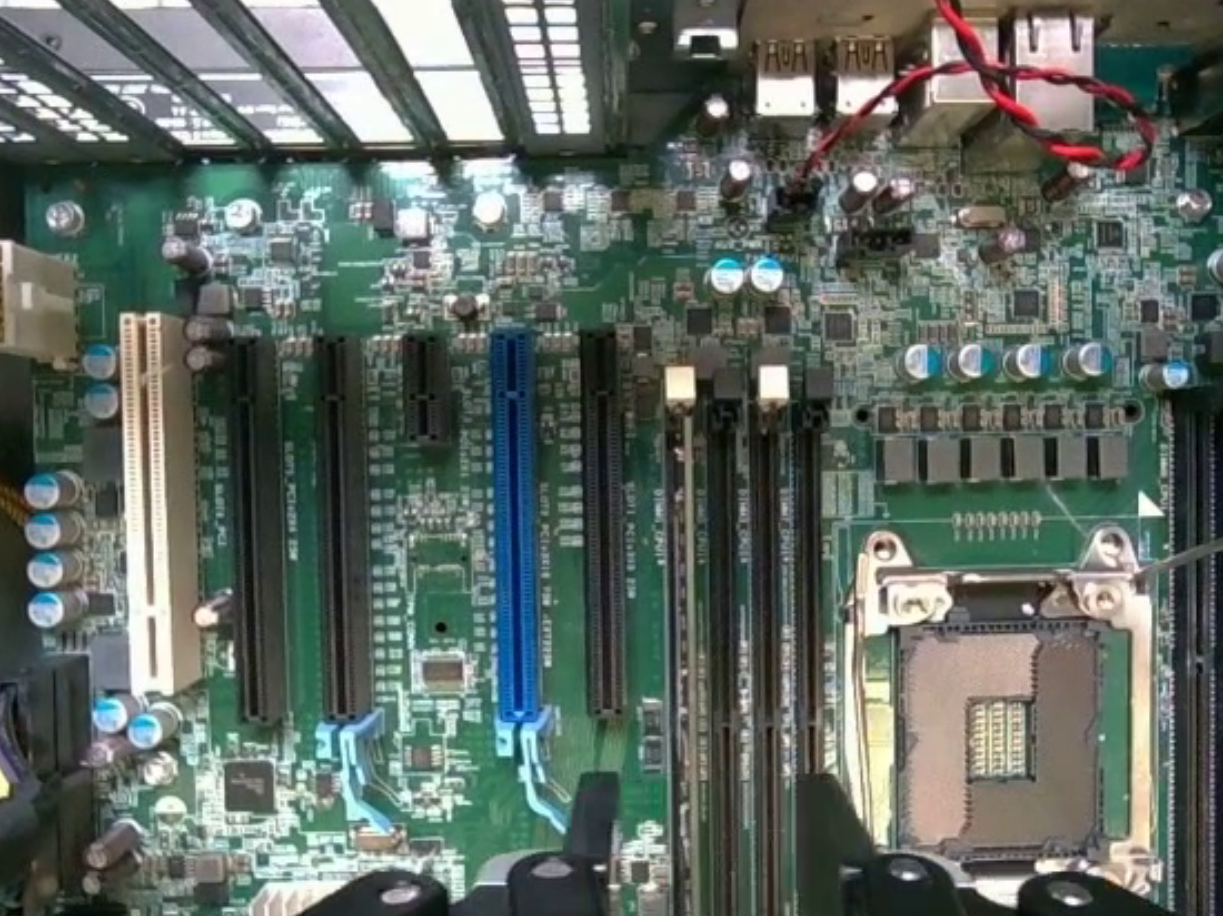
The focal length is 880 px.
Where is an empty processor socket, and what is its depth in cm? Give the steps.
Position in the image: (1001, 708)
Opposite edges: (998, 632), (998, 859)
Apparent size = 859 - 632 = 227 px
Physical size ~ 5.6 cm
Distance from the camera = focal length * physical size / apparent size = 880 * 5.6 / 227 = 21.7 cm
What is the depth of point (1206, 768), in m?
0.214
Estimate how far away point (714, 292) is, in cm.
20.6
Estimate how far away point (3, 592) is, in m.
0.202
